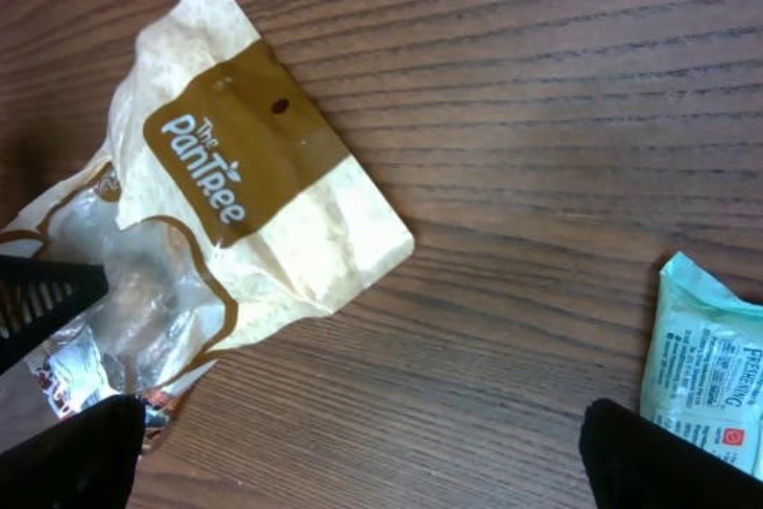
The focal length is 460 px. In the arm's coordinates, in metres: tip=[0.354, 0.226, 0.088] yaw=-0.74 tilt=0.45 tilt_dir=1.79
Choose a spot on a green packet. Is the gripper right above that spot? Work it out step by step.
Green packet: at (731, 383)
Going straight down, the gripper lands at: (455, 302)
Gap right in the picture ~ 0.085 m
Gap up in the picture ~ -0.009 m
Picture right, in the arm's axes = (cos(yaw), sin(yaw)) = (cos(-0.74), sin(-0.74)) = (0.738, -0.674)
Picture up, in the arm's axes = (-sin(yaw), cos(yaw)) = (0.674, 0.738)
Move = gap right * picture right + gap up * picture up = 0.085 * (0.738, -0.674) + (-0.009) * (0.674, 0.738) = (0.057, -0.064) m
Target = tip + move = (0.354, 0.226) + (0.057, -0.064) = (0.411, 0.162) m
Length of the move = sqrt(0.057**2 + (-0.064)**2) = 0.086 m
Lined up (within 0.02 m)? 0.086 >= 0.02, so no
